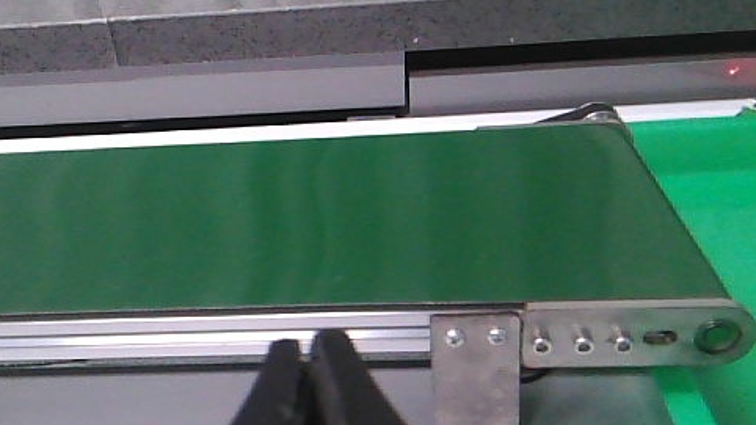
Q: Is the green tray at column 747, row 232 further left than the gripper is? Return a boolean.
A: false
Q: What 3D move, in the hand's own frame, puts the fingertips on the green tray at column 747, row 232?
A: 9.3 inches to the right / 3.9 inches down / 10.9 inches forward
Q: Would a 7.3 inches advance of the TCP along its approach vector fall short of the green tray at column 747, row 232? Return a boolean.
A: true
